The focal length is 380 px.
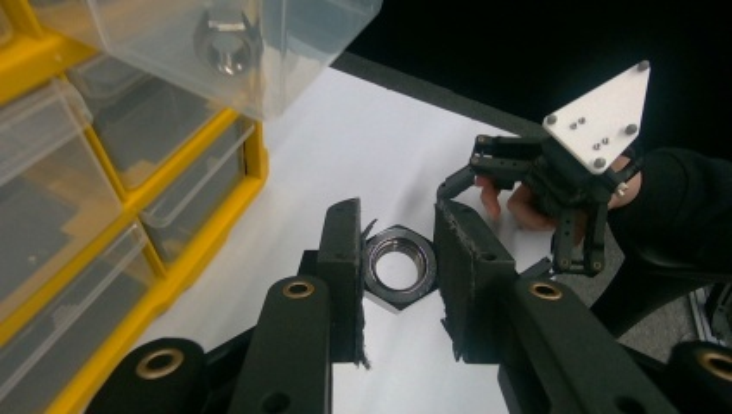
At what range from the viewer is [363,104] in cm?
48.9

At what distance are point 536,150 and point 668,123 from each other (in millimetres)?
1362

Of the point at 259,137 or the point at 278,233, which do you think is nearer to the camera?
the point at 259,137

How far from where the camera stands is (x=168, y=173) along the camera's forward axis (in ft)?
0.758

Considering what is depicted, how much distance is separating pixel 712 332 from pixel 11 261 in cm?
164.5

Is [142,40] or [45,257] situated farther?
[45,257]

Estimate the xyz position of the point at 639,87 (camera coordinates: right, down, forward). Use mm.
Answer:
(192, -84, 261)

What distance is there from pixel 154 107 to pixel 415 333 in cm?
25.5

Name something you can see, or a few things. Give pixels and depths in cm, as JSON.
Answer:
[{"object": "nut", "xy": [397, 268], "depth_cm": 35.4}]

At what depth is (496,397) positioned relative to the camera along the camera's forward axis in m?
0.300

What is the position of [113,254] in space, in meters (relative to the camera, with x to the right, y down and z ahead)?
(-0.141, 0.026, 0.208)

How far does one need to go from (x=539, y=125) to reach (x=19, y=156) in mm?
1600

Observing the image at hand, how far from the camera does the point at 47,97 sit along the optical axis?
0.138 meters

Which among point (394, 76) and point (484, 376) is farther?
point (394, 76)

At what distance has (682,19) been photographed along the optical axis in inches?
41.64

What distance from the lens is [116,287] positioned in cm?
24.0

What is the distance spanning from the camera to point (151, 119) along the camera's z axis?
0.204 m

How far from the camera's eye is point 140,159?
0.208 m
